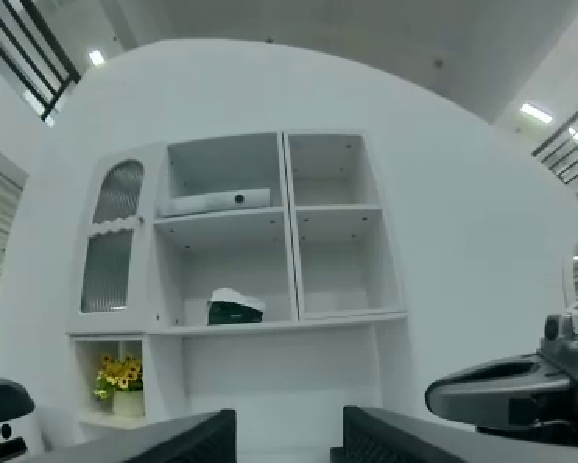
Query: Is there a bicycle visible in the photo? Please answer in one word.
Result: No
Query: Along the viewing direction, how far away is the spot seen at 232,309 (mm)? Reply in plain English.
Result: Roughly 583 millimeters.
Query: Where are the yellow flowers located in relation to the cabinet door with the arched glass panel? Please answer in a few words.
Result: Below the cabinet door
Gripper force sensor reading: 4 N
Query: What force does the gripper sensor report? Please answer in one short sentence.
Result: The gripper sensor reports a force of 4 N.
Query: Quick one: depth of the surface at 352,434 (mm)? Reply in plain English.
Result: 68 millimeters or so.
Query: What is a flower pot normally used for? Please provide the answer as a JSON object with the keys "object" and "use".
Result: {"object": "flower pot", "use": "holding flowers or plants"}
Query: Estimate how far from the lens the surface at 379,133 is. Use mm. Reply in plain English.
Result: Approximately 1154 millimeters.
